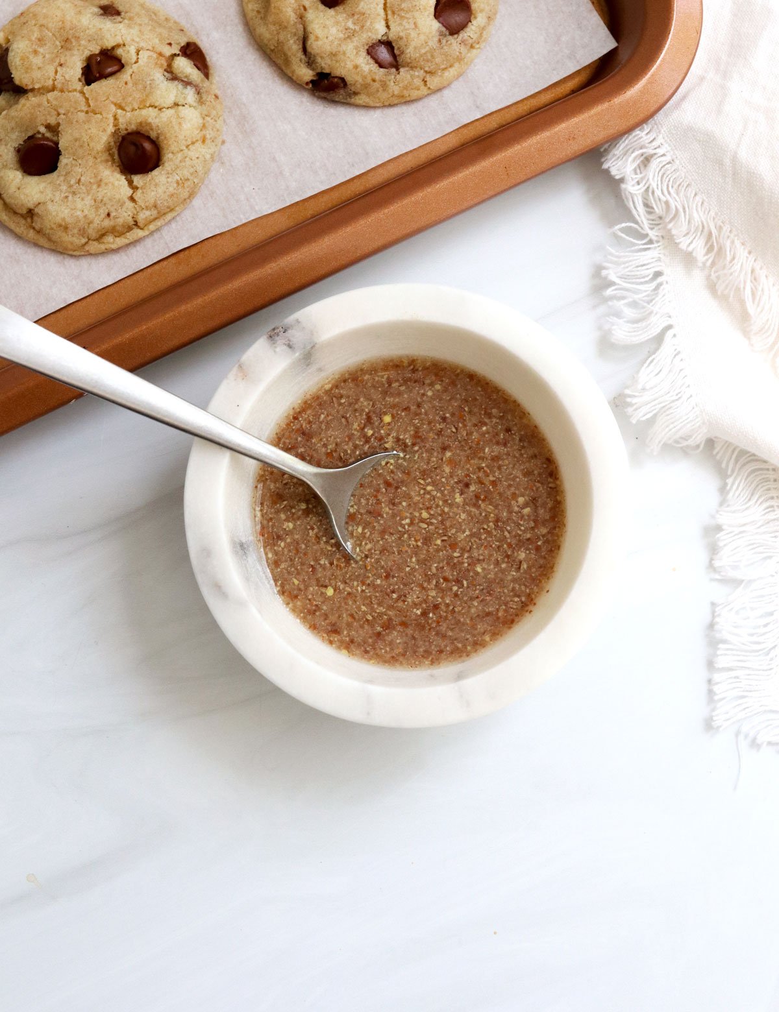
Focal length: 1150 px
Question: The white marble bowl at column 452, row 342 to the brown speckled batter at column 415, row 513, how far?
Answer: I'd say 43 mm.

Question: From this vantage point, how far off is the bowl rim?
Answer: Its depth is about 266 mm.

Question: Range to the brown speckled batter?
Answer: It's roughly 283 mm from the lens.

